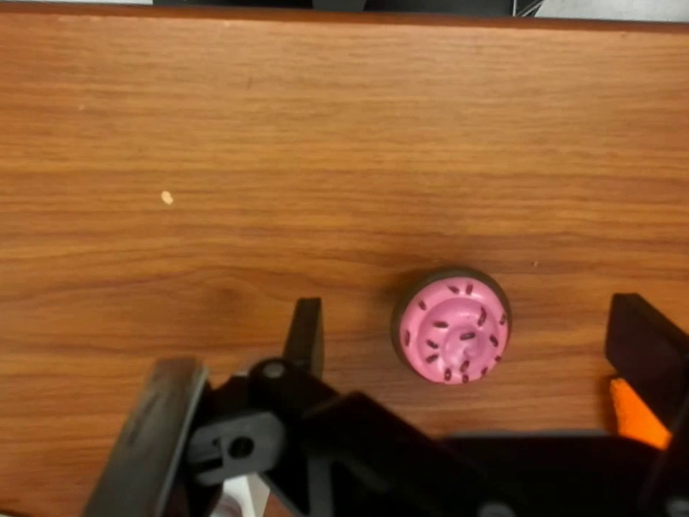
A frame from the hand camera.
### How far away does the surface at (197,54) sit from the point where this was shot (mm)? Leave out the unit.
218

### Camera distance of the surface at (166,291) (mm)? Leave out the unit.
238

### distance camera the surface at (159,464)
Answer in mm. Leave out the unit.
88

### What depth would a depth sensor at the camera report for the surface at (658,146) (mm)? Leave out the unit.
232

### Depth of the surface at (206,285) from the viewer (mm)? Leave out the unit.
238

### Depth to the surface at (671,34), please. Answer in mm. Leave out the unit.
222

